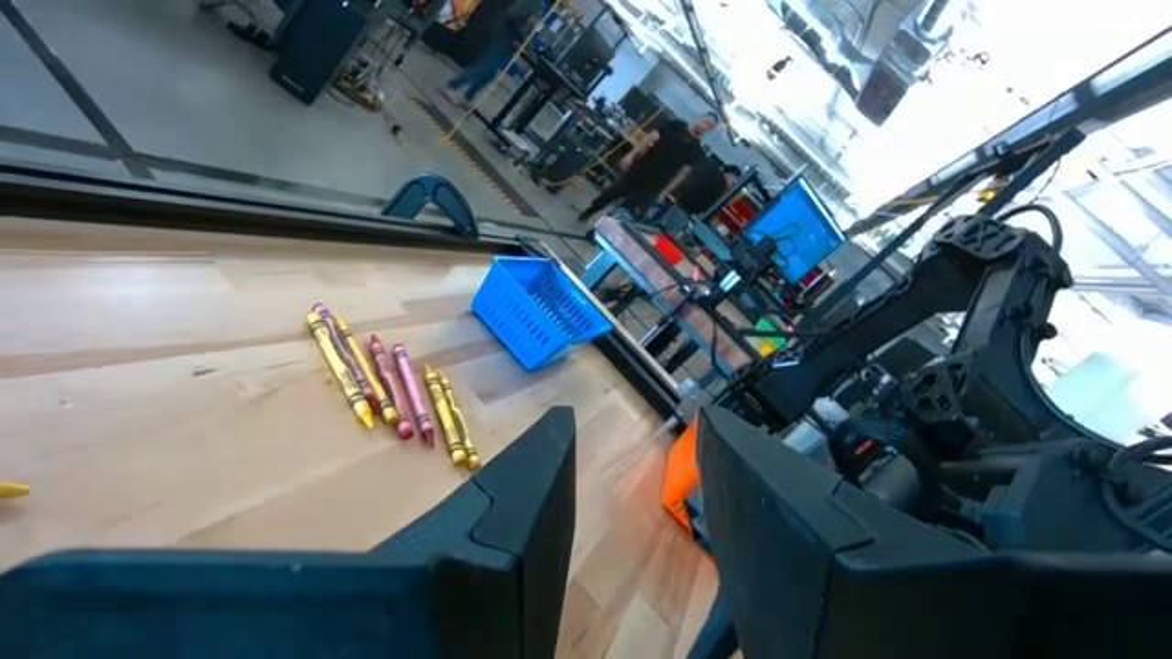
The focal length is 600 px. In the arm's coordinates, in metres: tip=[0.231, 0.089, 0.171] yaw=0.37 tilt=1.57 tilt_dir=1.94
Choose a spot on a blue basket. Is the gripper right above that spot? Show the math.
Blue basket: at (531, 304)
Spot straight below the gripper: below the picture
Error right in the picture: about 0.022 m
Error up in the picture: about 0.427 m
Picture right, in the arm's axes = (cos(yaw), sin(yaw)) = (cos(0.37), sin(0.37)) = (0.932, 0.362)
Picture up, in the arm's axes = (-sin(yaw), cos(yaw)) = (-0.362, 0.932)
Move = error right * picture right + error up * picture up = 0.022 * (0.932, 0.362) + 0.427 * (-0.362, 0.932) = (-0.134, 0.406) m
Target = tip + move = (0.231, 0.089) + (-0.134, 0.406) = (0.097, 0.495) m
Distance to move = sqrt((-0.134)^2 + 0.406^2) = 0.428 m
Lined up (within 0.02 m)? 0.428 >= 0.02, so no
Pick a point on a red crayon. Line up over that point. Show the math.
Red crayon: at (385, 367)
Spot straight below the gripper: below the picture
Error right in the picture: about -0.045 m
Error up in the picture: about 0.269 m
Picture right, in the arm's axes = (cos(yaw), sin(yaw)) = (cos(0.37), sin(0.37)) = (0.932, 0.362)
Picture up, in the arm's axes = (-sin(yaw), cos(yaw)) = (-0.362, 0.932)
Move = error right * picture right + error up * picture up = -0.045 * (0.932, 0.362) + 0.269 * (-0.362, 0.932) = (-0.139, 0.234) m
Target = tip + move = (0.231, 0.089) + (-0.139, 0.234) = (0.092, 0.323) m
Distance to move = sqrt((-0.139)^2 + 0.234^2) = 0.272 m
Lined up before moving (within 0.02 m)? 0.272 >= 0.02, so no
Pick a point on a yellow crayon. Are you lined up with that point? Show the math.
Yellow crayon: at (359, 405)
Spot straight below the gripper: below the picture
Error right in the picture: about -0.041 m
Error up in the picture: about 0.220 m
Picture right, in the arm's axes = (cos(yaw), sin(yaw)) = (cos(0.37), sin(0.37)) = (0.932, 0.362)
Picture up, in the arm's axes = (-sin(yaw), cos(yaw)) = (-0.362, 0.932)
Move = error right * picture right + error up * picture up = -0.041 * (0.932, 0.362) + 0.220 * (-0.362, 0.932) = (-0.118, 0.190) m
Target = tip + move = (0.231, 0.089) + (-0.118, 0.190) = (0.113, 0.279) m
Distance to move = sqrt((-0.118)^2 + 0.190^2) = 0.224 m
Lined up (within 0.02 m)? 0.224 >= 0.02, so no
